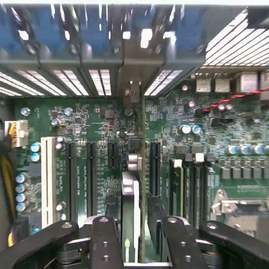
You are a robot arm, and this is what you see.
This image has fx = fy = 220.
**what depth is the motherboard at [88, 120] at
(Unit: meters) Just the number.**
0.213

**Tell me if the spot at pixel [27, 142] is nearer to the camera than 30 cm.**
yes

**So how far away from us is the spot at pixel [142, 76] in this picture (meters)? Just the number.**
0.137

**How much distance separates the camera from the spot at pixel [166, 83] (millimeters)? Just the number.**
157

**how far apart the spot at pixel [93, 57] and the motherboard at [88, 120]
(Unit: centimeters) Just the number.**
11.1

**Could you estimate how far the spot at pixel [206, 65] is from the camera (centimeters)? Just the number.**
18.6

